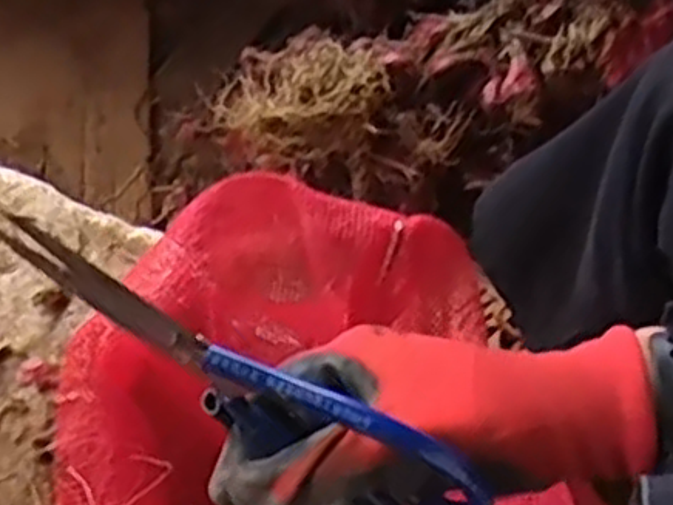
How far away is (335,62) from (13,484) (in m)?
0.458

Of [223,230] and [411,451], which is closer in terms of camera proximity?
[411,451]

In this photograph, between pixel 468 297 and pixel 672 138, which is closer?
pixel 672 138

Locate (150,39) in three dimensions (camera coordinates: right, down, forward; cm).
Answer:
(-19.7, -22.6, 103.6)

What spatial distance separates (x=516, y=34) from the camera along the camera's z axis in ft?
3.096

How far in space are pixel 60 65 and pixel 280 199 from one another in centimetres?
56.8

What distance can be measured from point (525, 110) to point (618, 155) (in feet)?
1.434

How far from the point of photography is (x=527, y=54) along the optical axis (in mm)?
944

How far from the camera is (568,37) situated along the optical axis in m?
0.948

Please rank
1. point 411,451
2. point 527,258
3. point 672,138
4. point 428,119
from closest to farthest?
point 411,451, point 672,138, point 527,258, point 428,119

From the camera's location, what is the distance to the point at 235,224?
56.4 cm

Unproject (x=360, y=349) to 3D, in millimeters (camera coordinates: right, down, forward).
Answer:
(9, 37, 367)

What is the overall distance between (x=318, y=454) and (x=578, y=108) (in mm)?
681

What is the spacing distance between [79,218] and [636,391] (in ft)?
1.238

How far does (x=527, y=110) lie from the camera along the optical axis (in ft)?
3.030

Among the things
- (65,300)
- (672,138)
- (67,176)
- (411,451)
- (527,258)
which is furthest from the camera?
(67,176)

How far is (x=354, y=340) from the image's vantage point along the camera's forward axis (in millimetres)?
371

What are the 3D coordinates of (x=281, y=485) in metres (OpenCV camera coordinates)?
(-0.019, 0.082, 0.339)

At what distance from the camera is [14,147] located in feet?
3.262

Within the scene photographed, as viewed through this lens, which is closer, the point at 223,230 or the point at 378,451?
the point at 378,451

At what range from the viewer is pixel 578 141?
0.598 m

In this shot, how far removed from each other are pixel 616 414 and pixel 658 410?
0.016 m

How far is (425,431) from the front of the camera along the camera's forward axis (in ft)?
1.090
